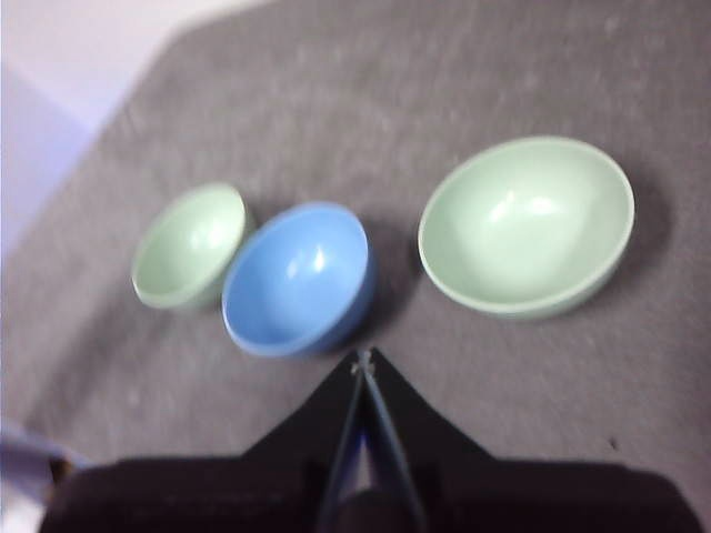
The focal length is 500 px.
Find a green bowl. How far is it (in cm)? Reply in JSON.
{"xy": [527, 227], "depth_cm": 37.9}
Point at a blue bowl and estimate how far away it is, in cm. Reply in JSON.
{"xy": [300, 283], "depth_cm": 45.5}
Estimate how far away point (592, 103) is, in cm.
41.6
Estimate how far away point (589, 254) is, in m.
0.336
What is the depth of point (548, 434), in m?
0.302
